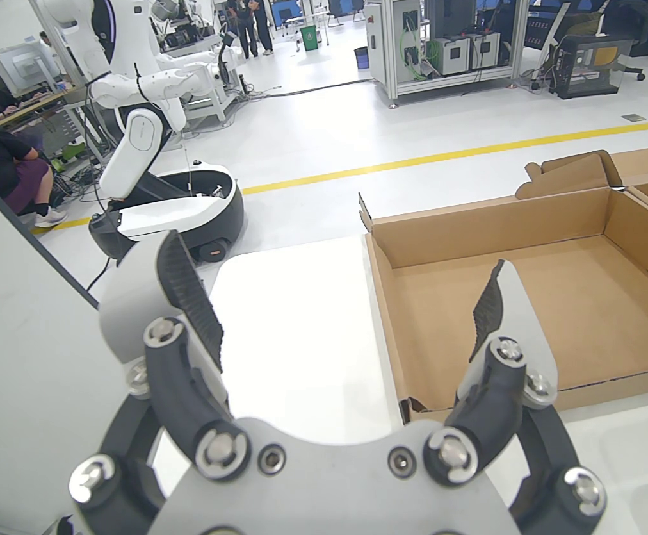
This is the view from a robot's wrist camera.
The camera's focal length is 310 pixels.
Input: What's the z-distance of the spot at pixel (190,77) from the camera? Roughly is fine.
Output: Estimated at 39 in.
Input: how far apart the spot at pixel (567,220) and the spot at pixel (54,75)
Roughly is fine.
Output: They're about 185 in apart.
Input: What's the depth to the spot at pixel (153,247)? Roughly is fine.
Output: Depth: 4 in.
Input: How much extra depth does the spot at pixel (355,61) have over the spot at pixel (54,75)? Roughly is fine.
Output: Close to 46 in.
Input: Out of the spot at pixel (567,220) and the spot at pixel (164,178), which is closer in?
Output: The spot at pixel (567,220) sits closer.
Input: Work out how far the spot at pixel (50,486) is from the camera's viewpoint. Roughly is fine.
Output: The camera is 17 in from the spot at pixel (50,486).
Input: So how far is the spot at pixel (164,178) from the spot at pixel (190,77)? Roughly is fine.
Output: Roughly 33 in.
